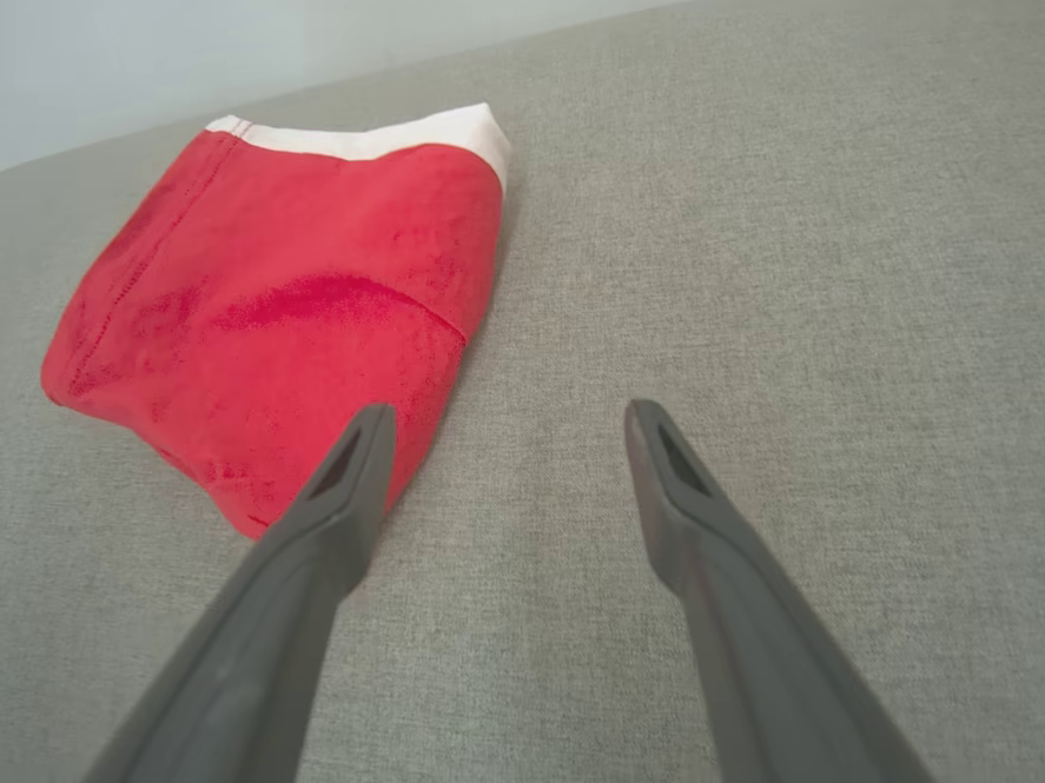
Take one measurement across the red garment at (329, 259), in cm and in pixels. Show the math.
Physical span ~ 16.5 cm
Opposite edges: (182, 470), (428, 118)
Span in the image = sqrt((428 - 182)**2 + (470 - 118)**2) = 429 px
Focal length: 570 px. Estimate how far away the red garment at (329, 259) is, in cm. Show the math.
Depth = focal length * physical span / span in the image = 570 * 16.5 / 429 = 21.9 cm
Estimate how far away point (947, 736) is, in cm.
14.6
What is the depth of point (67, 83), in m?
0.579
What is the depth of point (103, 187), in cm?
39.9
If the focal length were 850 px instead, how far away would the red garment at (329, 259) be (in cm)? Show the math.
Depth = focal length * physical span / span in the image = 850 * 16.5 / 429 = 32.7 cm
